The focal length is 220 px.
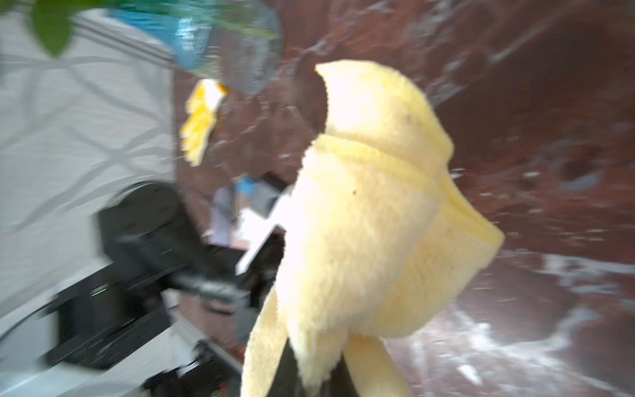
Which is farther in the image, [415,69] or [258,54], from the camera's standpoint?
[258,54]

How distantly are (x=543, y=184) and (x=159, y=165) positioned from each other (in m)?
0.831

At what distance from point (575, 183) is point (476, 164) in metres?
0.058

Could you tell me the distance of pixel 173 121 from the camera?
65.4cm

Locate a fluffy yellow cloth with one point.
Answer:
[371,223]

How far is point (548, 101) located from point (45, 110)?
0.884 metres

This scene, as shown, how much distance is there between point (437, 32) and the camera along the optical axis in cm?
20.7

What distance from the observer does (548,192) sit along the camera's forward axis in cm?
16.2

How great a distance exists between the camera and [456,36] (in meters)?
0.197

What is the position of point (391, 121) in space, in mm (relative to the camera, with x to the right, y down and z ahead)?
(25, -23, 70)

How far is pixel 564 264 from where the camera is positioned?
0.517 ft

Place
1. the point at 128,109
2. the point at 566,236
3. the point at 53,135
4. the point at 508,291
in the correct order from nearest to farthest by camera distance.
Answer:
the point at 566,236 < the point at 508,291 < the point at 53,135 < the point at 128,109

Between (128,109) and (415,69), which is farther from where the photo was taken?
(128,109)

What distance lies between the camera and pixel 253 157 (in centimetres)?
40.0

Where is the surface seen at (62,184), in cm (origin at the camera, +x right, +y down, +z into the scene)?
(-60.3, -3.4, 54.1)

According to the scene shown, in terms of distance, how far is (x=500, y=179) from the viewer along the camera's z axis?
0.179m

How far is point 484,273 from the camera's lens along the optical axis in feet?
0.613

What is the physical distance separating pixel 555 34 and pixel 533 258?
0.151 meters
